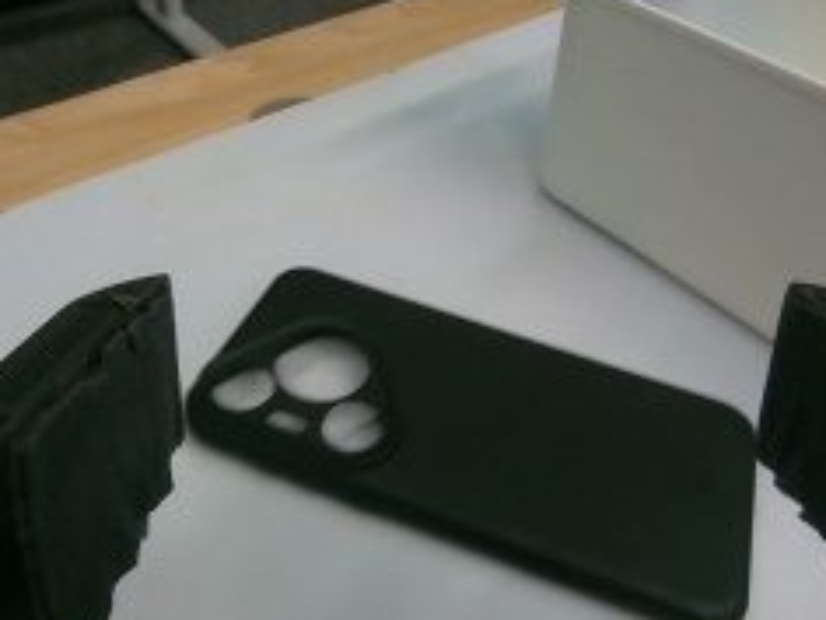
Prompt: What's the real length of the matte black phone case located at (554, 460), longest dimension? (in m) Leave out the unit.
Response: 0.161

